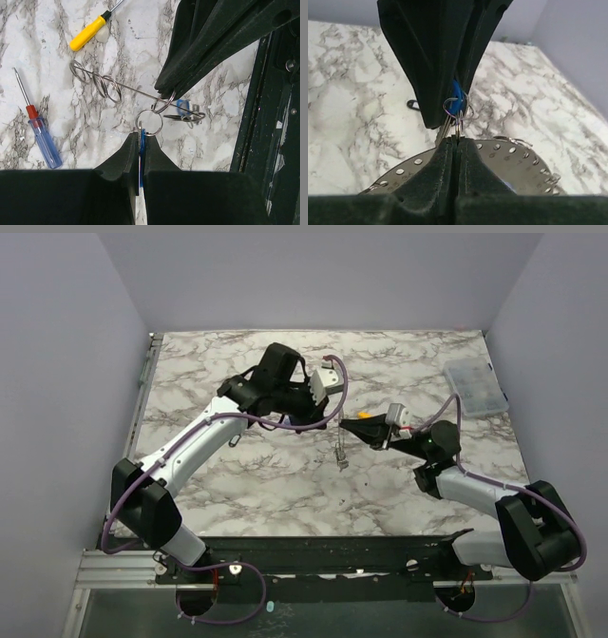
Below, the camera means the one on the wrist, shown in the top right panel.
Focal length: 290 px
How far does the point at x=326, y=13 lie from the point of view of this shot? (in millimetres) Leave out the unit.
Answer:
685
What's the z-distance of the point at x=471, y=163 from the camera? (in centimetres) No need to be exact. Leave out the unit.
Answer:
10
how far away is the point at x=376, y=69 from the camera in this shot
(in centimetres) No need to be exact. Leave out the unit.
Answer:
56
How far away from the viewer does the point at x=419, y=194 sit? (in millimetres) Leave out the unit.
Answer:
79
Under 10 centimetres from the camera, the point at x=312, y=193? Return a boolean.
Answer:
False
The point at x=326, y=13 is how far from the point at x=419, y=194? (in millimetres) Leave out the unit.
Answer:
724
